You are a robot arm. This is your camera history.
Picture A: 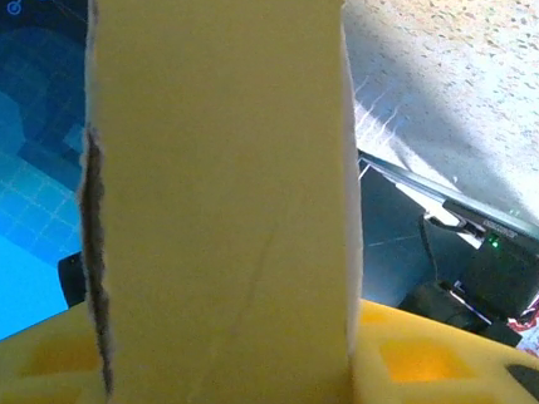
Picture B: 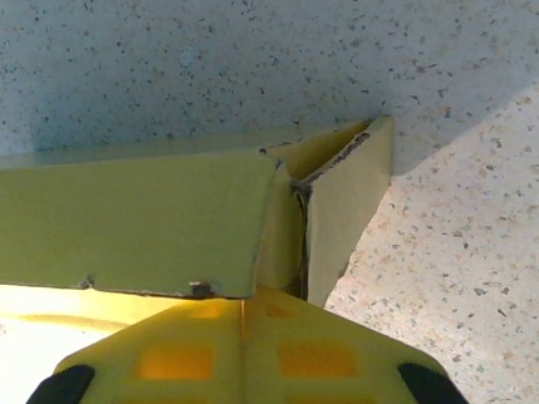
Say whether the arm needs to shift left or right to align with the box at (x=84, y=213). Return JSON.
{"result": "left"}
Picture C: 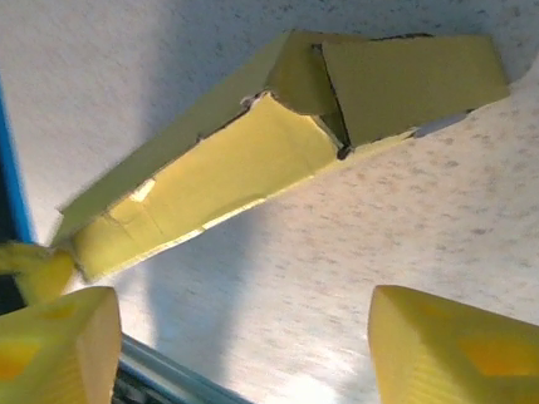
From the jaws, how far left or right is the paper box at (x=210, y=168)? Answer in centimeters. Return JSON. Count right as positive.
{"right_cm": -1.1}
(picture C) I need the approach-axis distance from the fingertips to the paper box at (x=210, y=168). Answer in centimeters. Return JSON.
{"result_cm": 7.9}
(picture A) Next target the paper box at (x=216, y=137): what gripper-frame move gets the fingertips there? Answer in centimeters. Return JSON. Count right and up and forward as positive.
{"right_cm": -0.4, "up_cm": 4.6, "forward_cm": -1.8}
